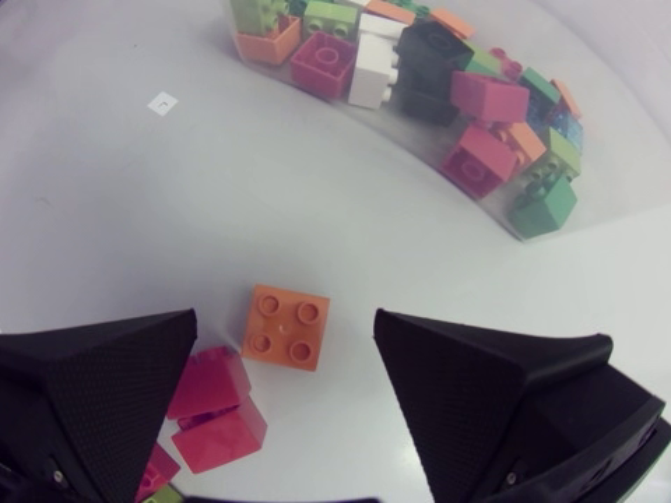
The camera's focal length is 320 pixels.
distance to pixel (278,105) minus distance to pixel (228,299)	3 cm.
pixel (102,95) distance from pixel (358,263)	21 cm.
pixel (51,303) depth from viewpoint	13 cm.
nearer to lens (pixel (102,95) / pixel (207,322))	Pixel (207,322).
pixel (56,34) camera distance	18 cm.
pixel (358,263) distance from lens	16 cm.
